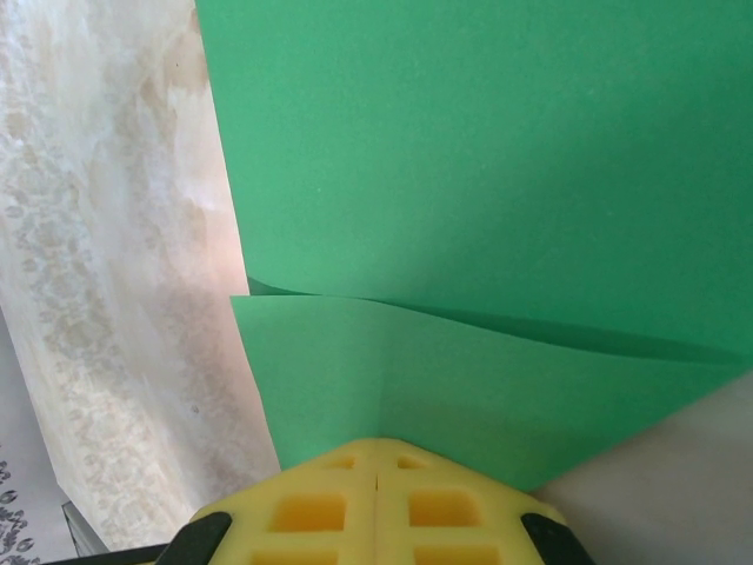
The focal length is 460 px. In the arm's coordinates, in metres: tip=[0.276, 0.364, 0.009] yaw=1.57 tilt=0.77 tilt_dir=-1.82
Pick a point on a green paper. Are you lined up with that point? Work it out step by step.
Green paper: at (348, 370)
Going straight down, the gripper lands at: (384, 459)
Error right in the picture ≈ -0.009 m
Error up in the picture ≈ 0.017 m
Picture right, in the arm's axes = (cos(yaw), sin(yaw)) = (cos(1.57), sin(1.57)) = (0.001, 1.000)
Picture up, in the arm's axes = (-sin(yaw), cos(yaw)) = (-1.000, 0.001)
Move = error right × picture right + error up × picture up = -0.009 × (0.001, 1.000) + 0.017 × (-1.000, 0.001) = (-0.017, -0.009) m
Target = tip + move = (0.276, 0.364) + (-0.017, -0.009) = (0.259, 0.355) m
Length of the move = √((-0.017)² + (-0.009)²) = 0.019 m
Lined up (within 0.02 m)? 0.019 < 0.02, so yes
